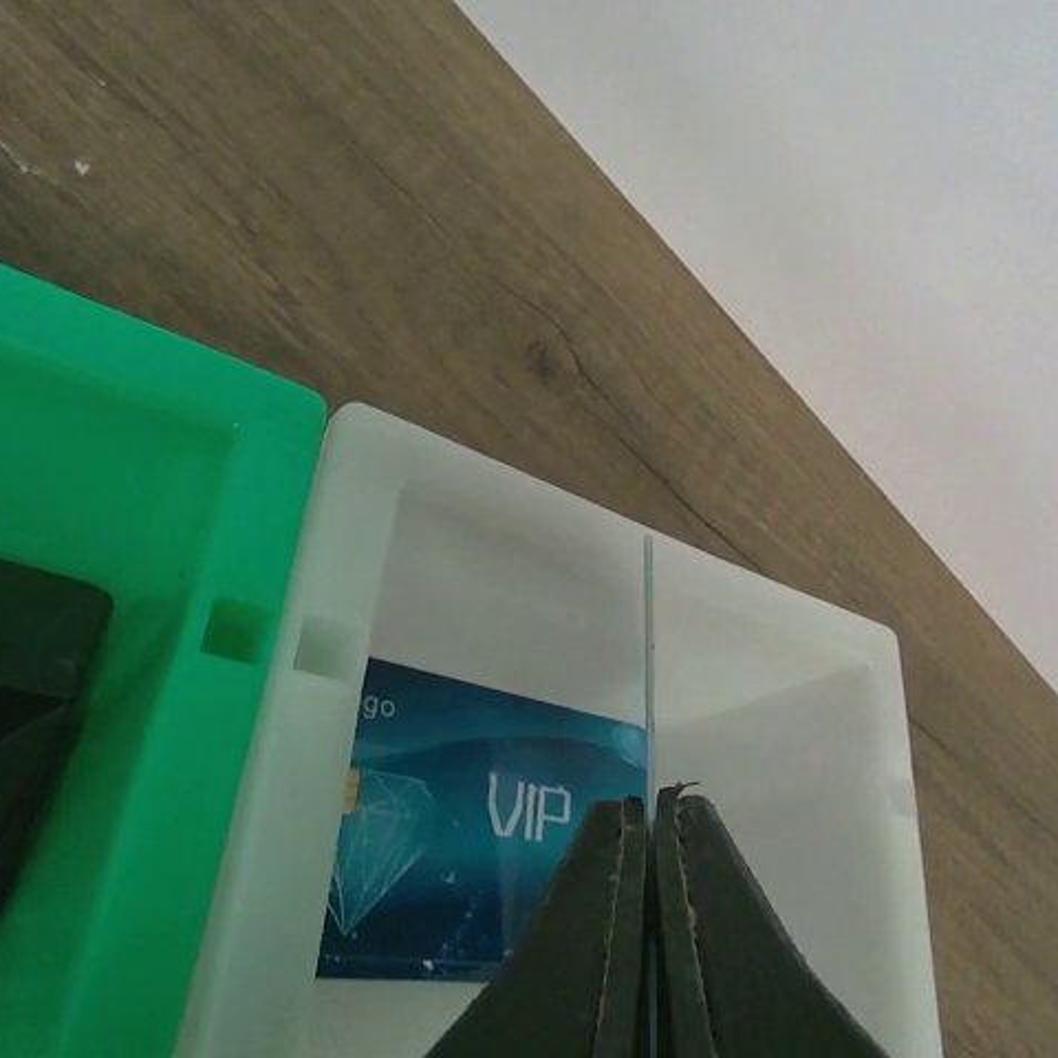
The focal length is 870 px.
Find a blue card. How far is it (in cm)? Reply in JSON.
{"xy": [472, 781], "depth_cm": 17.7}
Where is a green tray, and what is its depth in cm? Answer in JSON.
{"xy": [111, 452], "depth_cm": 11.4}
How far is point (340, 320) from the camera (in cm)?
21.7
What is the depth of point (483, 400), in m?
0.24
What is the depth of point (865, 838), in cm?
16.2
